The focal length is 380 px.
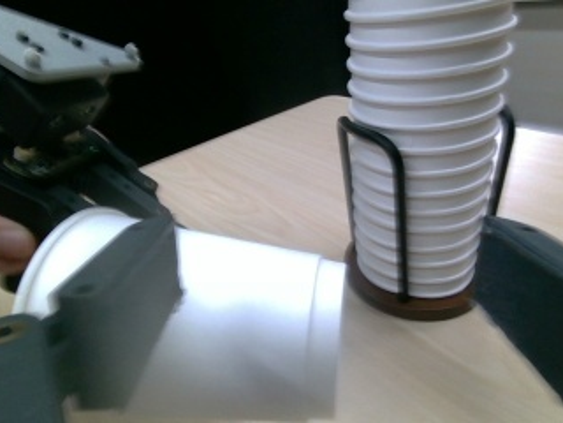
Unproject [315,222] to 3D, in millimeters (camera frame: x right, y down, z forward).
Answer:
(34, 11, 374)

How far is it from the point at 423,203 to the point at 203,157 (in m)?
0.403

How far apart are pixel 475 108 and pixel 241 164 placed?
364 millimetres

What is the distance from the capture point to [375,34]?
0.615 ft

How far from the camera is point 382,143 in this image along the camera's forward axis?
0.203 metres

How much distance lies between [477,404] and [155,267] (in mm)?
200

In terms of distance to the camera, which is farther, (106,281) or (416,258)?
(416,258)

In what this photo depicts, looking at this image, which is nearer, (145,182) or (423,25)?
(423,25)

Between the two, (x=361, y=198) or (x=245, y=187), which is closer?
(x=361, y=198)

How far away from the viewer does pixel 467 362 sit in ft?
0.735

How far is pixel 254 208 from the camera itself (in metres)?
0.415

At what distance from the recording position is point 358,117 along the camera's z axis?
0.726 feet

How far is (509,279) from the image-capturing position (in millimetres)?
81

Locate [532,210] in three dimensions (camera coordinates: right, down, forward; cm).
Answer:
(22.7, -0.1, 33.8)

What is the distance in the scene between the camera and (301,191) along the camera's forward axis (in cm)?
43.2

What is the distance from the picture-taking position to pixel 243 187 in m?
0.463

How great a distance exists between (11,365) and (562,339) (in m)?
0.090
